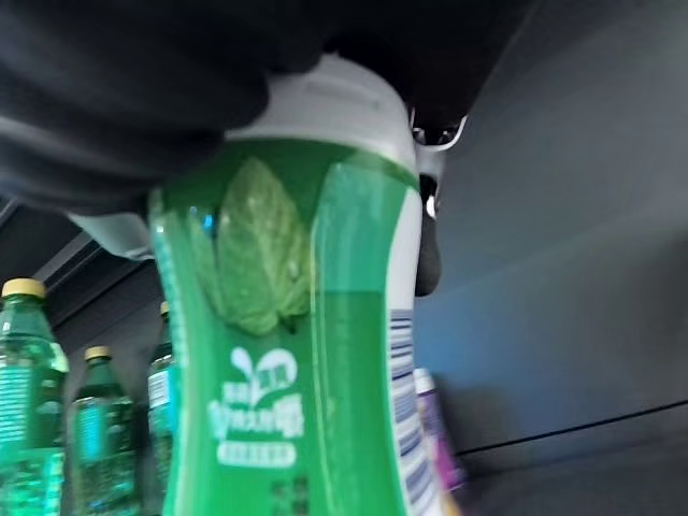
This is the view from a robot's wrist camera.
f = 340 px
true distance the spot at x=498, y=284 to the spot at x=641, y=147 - 0.162 m.
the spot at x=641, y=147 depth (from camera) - 0.288 m.
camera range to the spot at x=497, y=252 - 0.332 m.
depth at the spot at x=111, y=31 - 0.041 m.
